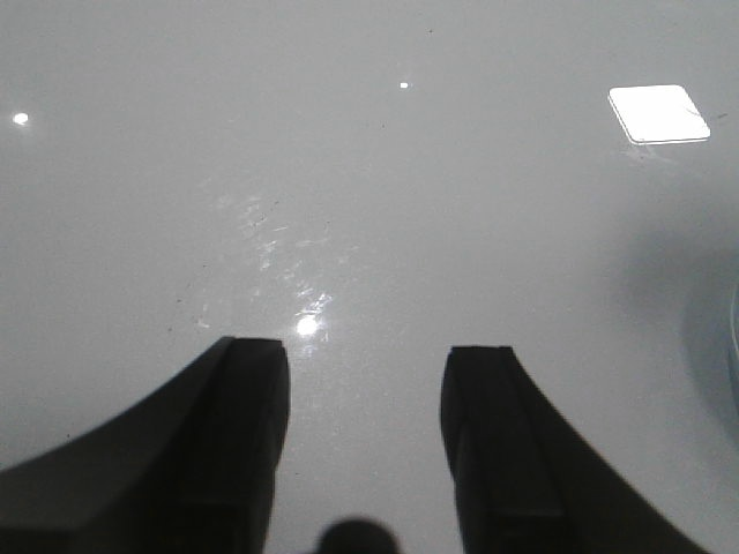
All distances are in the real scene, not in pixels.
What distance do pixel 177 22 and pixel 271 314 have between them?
358 mm

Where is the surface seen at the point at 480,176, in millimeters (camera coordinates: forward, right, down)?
(425, 83, -57)

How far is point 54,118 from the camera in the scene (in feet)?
1.536

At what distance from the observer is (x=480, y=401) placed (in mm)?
94

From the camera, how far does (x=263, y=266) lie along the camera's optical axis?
374mm

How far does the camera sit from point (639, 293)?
1.181ft

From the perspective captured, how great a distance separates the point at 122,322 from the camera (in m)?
0.349

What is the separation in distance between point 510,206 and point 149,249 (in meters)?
0.253

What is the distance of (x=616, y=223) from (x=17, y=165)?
1.451 feet

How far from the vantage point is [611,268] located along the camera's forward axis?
37.3 cm

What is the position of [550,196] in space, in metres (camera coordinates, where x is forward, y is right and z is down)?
(0.412, 0.130, -0.040)

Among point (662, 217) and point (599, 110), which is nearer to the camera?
point (662, 217)

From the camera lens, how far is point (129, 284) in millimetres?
366

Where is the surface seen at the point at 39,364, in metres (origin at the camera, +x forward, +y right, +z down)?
(0.332, -0.192, 0.066)

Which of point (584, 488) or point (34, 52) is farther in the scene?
point (34, 52)

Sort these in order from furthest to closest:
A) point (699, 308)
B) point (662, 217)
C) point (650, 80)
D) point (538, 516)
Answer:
point (650, 80) → point (662, 217) → point (699, 308) → point (538, 516)

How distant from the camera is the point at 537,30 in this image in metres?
0.545

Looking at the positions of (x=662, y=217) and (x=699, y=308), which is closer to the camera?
(x=699, y=308)

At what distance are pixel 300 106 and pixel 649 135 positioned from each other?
282mm

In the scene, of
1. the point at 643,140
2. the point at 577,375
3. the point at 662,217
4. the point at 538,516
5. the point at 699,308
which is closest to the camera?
the point at 538,516

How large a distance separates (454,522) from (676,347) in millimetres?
168

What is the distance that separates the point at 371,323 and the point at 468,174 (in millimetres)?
148

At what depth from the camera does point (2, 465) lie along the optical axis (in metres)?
0.296
